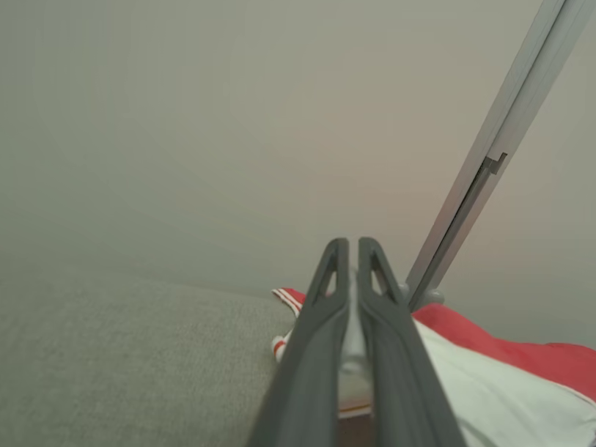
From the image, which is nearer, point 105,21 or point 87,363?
point 87,363

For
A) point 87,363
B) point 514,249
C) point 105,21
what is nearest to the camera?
point 87,363

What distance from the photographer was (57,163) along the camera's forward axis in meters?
0.541

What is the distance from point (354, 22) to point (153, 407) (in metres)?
0.438

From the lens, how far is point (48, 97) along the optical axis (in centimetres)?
50.3

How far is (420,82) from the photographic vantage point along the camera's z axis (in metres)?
0.456

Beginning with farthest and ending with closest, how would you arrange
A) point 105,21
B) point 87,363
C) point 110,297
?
point 105,21 → point 110,297 → point 87,363

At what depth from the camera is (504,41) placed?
42.3 centimetres

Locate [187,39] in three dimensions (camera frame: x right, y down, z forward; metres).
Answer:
(-0.131, -0.222, 0.459)

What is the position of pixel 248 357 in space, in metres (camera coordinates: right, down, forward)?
(-0.034, 0.095, 0.262)

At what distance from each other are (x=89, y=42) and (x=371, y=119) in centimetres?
35.5

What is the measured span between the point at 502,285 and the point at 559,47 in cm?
38.6

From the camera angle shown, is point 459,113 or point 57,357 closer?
point 57,357

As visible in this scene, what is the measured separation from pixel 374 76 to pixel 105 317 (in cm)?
39.2

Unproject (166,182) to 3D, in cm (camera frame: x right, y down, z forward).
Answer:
(-18.2, -5.8, 54.3)

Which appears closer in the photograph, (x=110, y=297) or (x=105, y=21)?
(x=110, y=297)

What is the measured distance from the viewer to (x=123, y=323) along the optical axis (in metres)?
0.272

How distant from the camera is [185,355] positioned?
0.833 feet

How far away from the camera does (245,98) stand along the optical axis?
19.06 inches

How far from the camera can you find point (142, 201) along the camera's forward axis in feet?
1.831

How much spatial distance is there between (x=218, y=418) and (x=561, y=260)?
1.997 feet

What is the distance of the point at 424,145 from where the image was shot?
0.491 metres

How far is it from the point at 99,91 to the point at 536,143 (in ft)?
1.965
